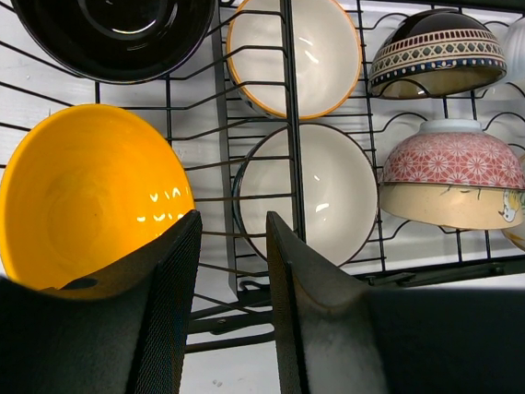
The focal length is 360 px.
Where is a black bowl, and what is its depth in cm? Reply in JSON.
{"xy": [120, 16], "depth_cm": 24.6}
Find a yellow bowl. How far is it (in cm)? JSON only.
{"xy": [95, 184], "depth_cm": 21.8}
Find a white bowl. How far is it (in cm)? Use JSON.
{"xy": [328, 56], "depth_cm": 31.2}
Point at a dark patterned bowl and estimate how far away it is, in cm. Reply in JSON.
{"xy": [441, 53], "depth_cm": 27.8}
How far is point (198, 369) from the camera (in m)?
0.328
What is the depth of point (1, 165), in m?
0.304
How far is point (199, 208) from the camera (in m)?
0.338
